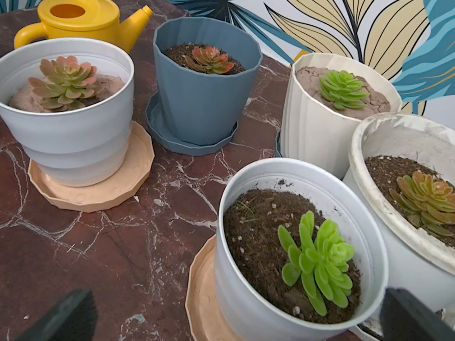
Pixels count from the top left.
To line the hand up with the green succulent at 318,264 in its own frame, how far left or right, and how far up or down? The alignment correction needed for the green succulent at 318,264 in the gripper's own frame is 56 millimetres right and 88 millimetres down.
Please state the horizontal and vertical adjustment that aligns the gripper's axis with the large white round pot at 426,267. It's 139 millimetres right and 96 millimetres down in the gripper's frame.
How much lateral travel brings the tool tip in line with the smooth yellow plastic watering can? Estimate: 217 millimetres left.
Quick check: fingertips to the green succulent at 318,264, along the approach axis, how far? Roughly 92 millimetres.
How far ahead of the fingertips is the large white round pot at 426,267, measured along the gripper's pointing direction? Approximately 97 millimetres.
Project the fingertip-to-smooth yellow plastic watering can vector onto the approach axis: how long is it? I'd say 357 millimetres.
